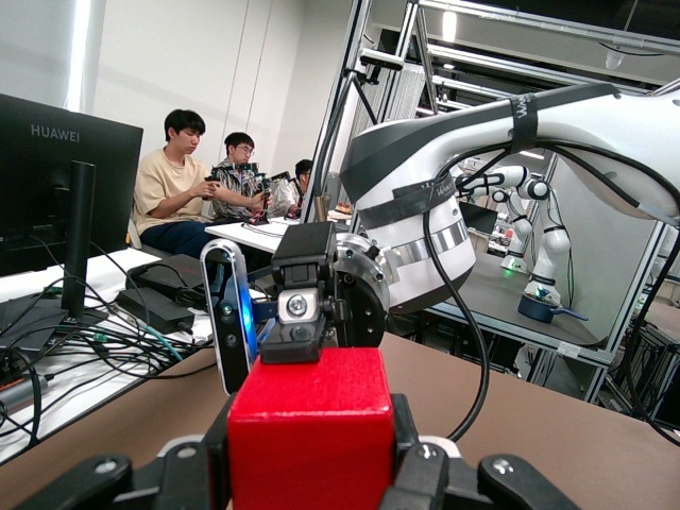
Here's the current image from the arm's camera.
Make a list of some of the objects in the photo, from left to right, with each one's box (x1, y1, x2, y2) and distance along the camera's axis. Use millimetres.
- black computer monitor: [0, 95, 142, 276]; 757 mm
- black power adapter: [116, 287, 194, 335]; 945 mm
- blue pan: [517, 293, 589, 323]; 1998 mm

